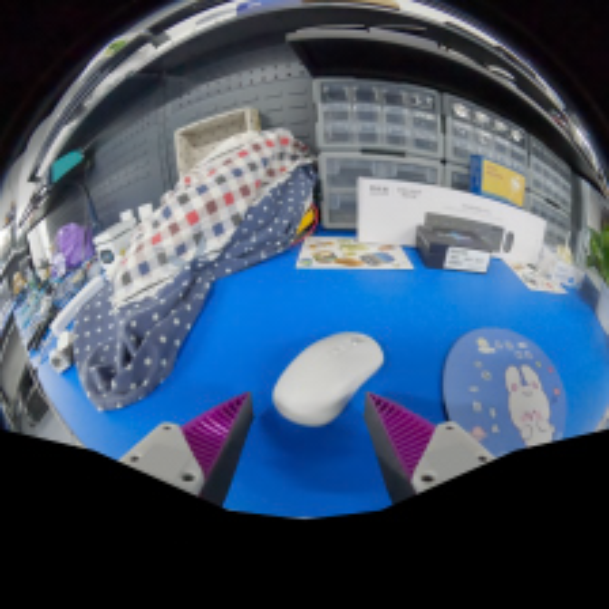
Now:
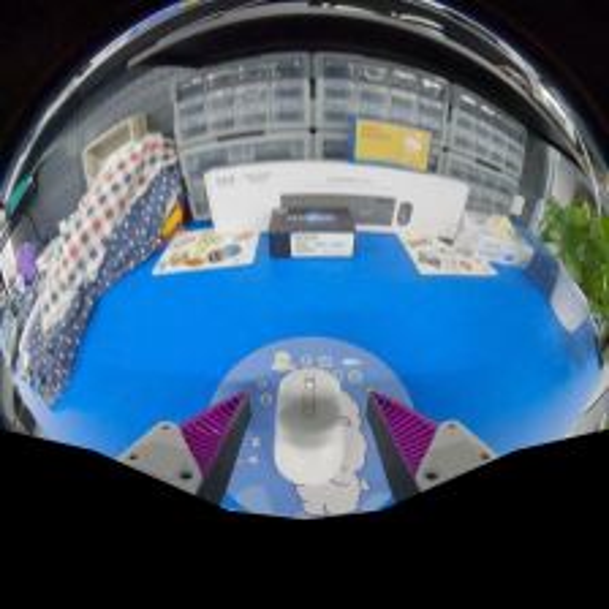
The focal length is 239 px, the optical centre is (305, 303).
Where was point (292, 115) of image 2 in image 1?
[427, 144]
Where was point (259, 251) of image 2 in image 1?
[412, 260]
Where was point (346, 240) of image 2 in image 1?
[484, 258]
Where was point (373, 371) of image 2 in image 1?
[534, 350]
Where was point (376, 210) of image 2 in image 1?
[491, 237]
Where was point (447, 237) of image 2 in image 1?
[532, 264]
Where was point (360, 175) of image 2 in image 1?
[484, 205]
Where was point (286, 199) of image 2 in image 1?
[430, 218]
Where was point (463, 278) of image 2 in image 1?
[552, 296]
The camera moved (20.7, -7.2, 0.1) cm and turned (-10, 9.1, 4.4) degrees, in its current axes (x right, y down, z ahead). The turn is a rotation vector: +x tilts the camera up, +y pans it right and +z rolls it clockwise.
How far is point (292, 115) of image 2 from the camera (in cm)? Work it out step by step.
Match in image 1: (427, 144)
Lens distortion: too large to triangulate
Depth ≈ 34.3 cm
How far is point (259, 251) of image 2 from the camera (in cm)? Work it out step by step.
Match in image 1: (412, 260)
Lens distortion: too large to triangulate
Depth ≈ 42.1 cm
